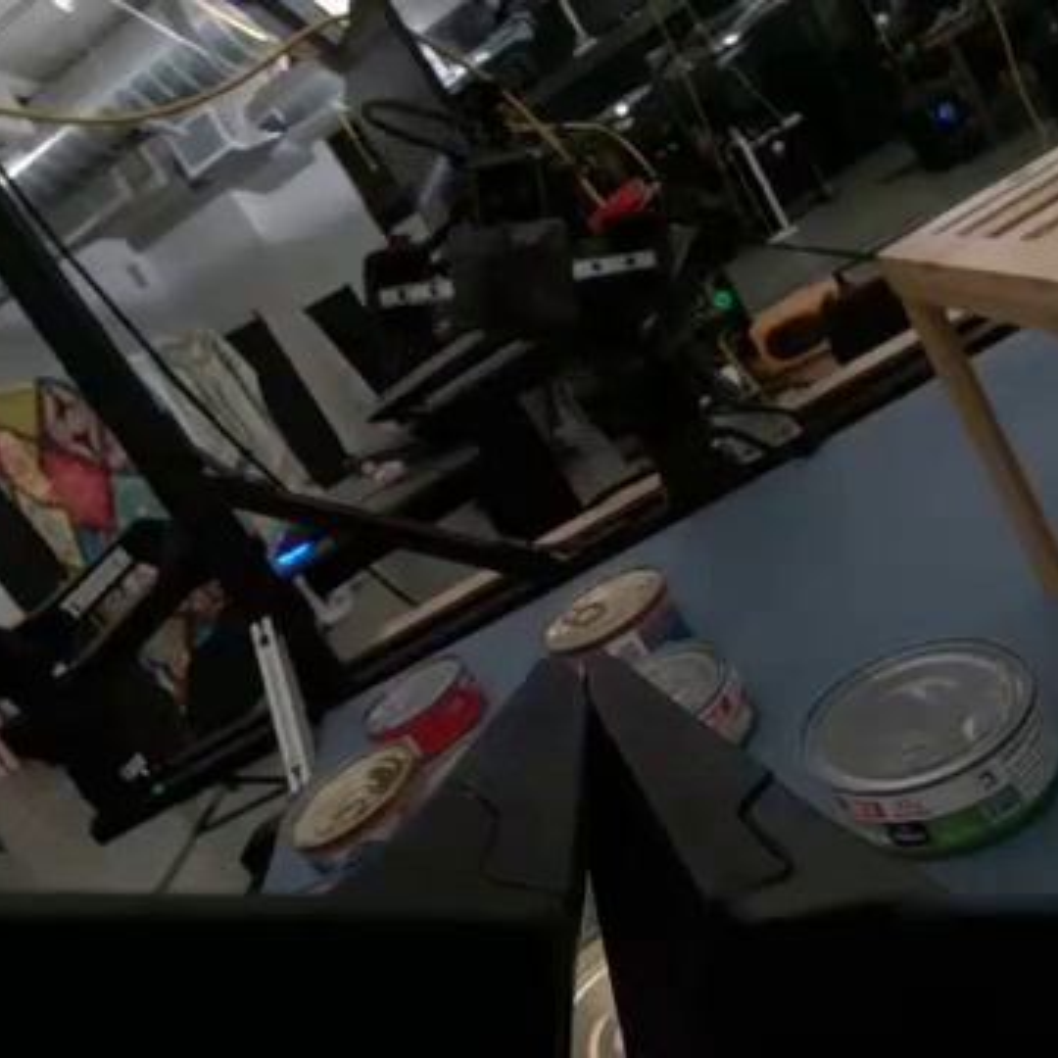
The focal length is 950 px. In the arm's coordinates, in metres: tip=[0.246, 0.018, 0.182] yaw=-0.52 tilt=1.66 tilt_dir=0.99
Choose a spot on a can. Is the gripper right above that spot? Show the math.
Can: at (933, 739)
Spot straight below the gripper: below the picture
Error right in the picture ≈ 0.065 m
Error up in the picture ≈ 0.200 m
Picture right, in the arm's axes = (cos(yaw), sin(yaw)) = (cos(-0.52), sin(-0.52)) = (0.868, -0.497)
Picture up, in the arm's axes = (-sin(yaw), cos(yaw)) = (0.497, 0.868)
Move = error right × picture right + error up × picture up = 0.065 × (0.868, -0.497) + 0.200 × (0.497, 0.868) = (0.156, 0.141) m
Target = tip + move = (0.246, 0.018) + (0.156, 0.141) = (0.402, 0.159) m
Distance to move = √(0.156² + 0.141²) = 0.210 m
Lined up (within 0.02 m)? 0.210 ≥ 0.02, so no
